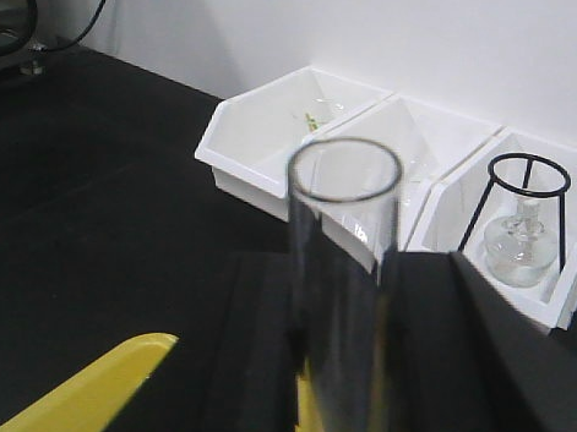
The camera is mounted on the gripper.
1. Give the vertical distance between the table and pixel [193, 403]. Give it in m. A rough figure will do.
Its height is 0.38 m.
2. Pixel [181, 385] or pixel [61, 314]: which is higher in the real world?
Pixel [181, 385] is higher.
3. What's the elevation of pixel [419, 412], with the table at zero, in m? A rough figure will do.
It's 0.38 m up.
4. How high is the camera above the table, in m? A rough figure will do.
The camera is at 0.45 m.
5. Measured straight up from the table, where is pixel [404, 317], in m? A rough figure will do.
Its height is 0.38 m.
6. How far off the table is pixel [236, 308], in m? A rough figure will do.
Its height is 0.38 m.
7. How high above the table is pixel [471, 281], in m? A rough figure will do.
Its height is 0.38 m.
